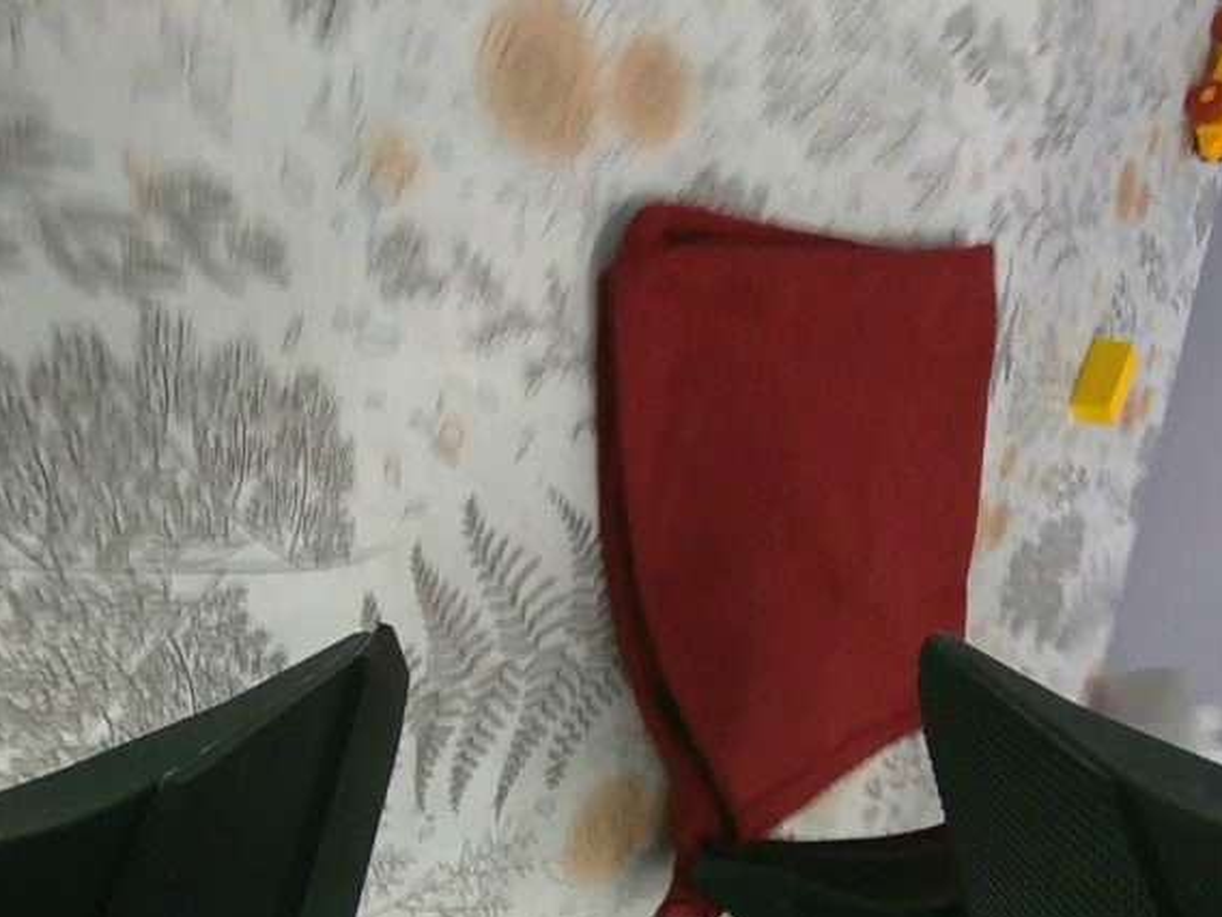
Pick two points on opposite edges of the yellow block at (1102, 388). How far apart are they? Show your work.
True span: about 5.6 cm
Edges: (1091, 423), (1117, 341)
Span in pixels = sqrt((1117 - 1091)^2 + (423 - 341)^2) = 86 px
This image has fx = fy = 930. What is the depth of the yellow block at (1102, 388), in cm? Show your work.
Distance = focal length * true span / span in pixels = 930 * 5.6 / 86 = 60.6 cm
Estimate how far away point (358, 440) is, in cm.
21.7
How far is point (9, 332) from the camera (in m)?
0.16
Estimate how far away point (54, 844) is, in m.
0.07
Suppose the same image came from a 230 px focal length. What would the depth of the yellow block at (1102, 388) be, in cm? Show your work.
Distance = focal length * true span / span in pixels = 230 * 5.6 / 86 = 15.0 cm
